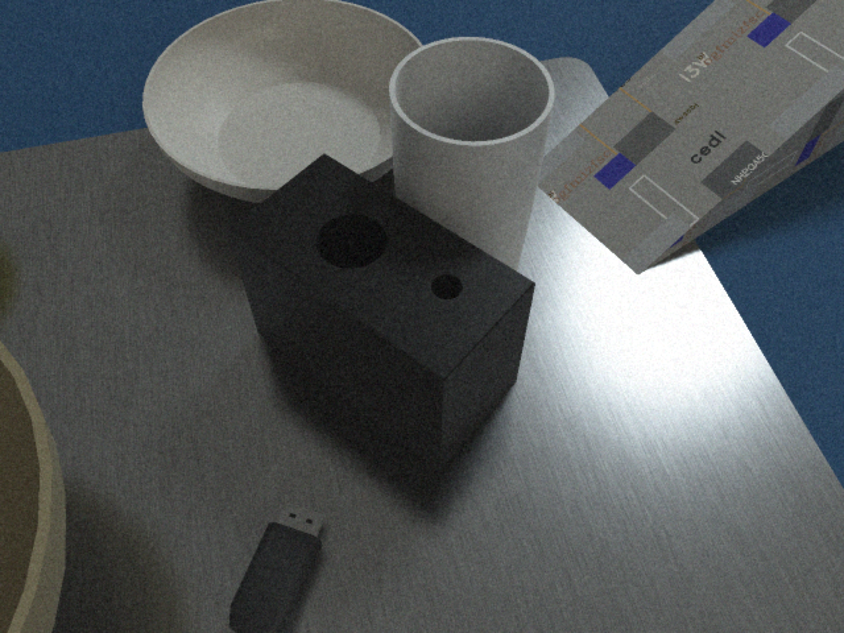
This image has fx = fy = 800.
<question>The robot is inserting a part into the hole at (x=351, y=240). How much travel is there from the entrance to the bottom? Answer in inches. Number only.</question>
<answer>0.9</answer>
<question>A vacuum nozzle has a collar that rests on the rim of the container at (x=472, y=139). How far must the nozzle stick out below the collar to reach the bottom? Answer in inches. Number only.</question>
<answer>3.6</answer>
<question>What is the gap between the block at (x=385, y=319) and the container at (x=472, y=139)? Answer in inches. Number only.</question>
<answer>0.2</answer>
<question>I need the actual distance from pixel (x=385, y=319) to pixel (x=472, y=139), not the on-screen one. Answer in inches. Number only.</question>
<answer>4.1</answer>
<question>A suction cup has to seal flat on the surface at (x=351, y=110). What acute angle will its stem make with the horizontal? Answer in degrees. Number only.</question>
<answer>90</answer>
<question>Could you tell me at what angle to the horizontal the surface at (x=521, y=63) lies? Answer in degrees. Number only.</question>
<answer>89</answer>
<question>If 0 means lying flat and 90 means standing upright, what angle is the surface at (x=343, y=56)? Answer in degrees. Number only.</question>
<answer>41</answer>
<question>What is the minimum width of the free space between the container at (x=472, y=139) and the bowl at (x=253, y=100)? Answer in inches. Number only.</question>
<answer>0.5</answer>
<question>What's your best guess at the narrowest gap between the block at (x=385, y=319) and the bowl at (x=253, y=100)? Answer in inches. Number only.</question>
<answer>0.4</answer>
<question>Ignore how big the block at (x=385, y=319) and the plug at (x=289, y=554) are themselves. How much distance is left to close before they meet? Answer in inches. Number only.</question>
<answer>1.6</answer>
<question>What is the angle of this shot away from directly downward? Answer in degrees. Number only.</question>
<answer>35</answer>
